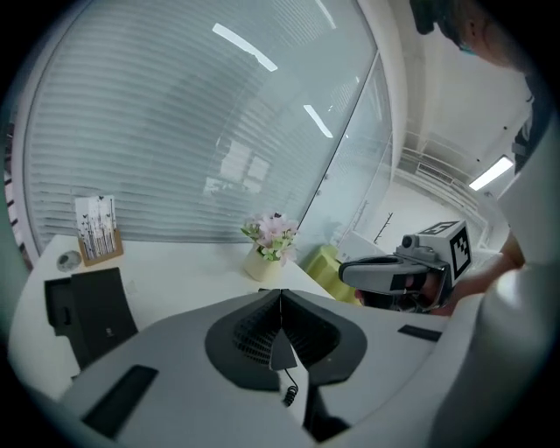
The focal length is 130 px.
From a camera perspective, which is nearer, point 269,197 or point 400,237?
point 269,197

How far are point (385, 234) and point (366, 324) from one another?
13.281 feet

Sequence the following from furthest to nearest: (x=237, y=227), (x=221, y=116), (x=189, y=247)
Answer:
(x=237, y=227) → (x=189, y=247) → (x=221, y=116)

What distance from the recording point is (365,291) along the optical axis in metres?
0.16

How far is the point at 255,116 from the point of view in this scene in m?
0.33

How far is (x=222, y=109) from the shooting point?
268 mm

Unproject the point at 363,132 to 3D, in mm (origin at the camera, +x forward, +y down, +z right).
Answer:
(753, -673, 611)

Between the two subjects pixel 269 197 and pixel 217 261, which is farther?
pixel 269 197

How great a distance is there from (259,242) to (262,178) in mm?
259

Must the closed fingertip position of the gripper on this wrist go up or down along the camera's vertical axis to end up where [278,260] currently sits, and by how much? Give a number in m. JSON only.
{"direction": "down", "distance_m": 0.045}

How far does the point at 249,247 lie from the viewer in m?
0.53

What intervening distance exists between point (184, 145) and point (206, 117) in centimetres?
9.1

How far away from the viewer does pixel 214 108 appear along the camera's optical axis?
25.4 cm

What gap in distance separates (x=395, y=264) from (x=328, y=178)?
684 mm

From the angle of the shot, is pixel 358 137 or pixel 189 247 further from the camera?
pixel 358 137

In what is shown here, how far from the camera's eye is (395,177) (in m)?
2.84

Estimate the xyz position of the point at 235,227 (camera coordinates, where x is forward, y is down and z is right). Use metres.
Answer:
(0.491, 0.009, -0.168)

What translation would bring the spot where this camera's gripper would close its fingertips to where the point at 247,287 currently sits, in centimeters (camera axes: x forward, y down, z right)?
(22.1, 11.6, -9.5)

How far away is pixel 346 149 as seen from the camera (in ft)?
2.31

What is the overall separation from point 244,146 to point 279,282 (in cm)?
44.2

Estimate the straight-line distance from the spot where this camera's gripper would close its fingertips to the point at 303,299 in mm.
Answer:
27

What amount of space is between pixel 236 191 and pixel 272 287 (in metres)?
0.33

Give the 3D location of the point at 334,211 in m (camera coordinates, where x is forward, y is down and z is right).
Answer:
(1.005, -0.107, 0.438)

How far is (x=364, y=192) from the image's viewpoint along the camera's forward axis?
4.485 feet

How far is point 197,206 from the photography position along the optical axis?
0.36 metres

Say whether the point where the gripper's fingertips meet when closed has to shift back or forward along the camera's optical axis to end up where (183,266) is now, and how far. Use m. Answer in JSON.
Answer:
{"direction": "forward", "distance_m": 0.175}

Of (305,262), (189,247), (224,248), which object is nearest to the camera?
(189,247)
